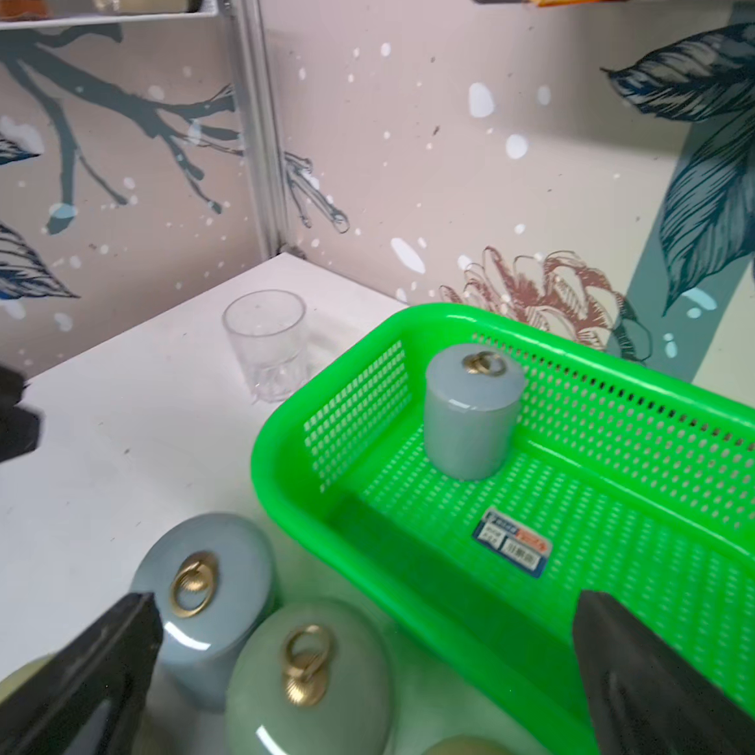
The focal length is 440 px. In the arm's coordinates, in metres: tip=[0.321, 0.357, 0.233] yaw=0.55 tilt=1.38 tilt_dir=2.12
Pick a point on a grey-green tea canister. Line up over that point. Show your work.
Grey-green tea canister: pixel (310, 683)
Spot straight below the gripper: below the picture
Offset right in the picture ≈ -0.023 m
Offset up in the picture ≈ 0.030 m
Picture right, in the arm's axes = (cos(yaw), sin(yaw)) = (cos(0.55), sin(0.55)) = (0.853, 0.523)
Picture up, in the arm's axes = (-sin(yaw), cos(yaw)) = (-0.523, 0.853)
Move = offset right * picture right + offset up * picture up = -0.023 * (0.853, 0.523) + 0.030 * (-0.523, 0.853) = (-0.035, 0.014) m
New position = tip + move = (0.321, 0.357) + (-0.035, 0.014) = (0.286, 0.371) m
Length of the move = sqrt((-0.035)^2 + 0.014^2) = 0.038 m
Lined up to begin with (within 0.02 m)? 0.038 >= 0.02, so no
